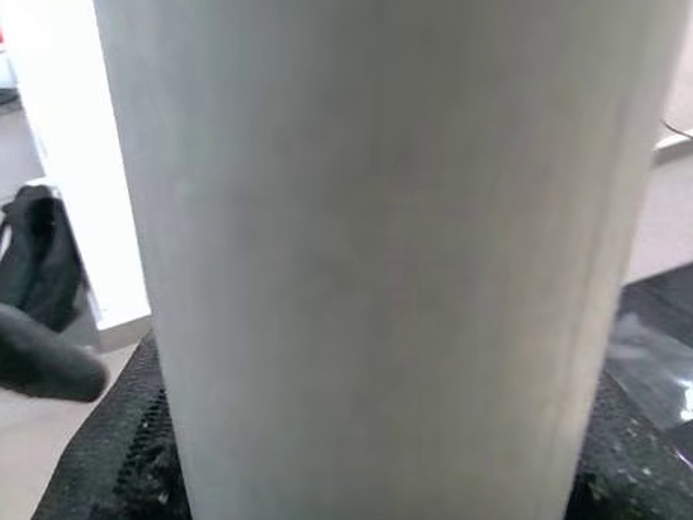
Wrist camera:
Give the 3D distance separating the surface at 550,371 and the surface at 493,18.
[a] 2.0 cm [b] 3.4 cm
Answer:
b
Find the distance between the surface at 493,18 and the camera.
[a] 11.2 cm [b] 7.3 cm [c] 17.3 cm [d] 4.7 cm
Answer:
d
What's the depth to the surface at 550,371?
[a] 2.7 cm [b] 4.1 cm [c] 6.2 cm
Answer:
c
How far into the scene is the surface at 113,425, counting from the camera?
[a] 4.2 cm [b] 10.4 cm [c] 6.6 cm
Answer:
c
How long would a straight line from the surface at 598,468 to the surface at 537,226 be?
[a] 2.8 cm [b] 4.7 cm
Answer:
a
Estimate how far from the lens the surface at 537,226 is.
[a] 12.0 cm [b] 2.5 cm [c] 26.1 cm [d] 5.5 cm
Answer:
d
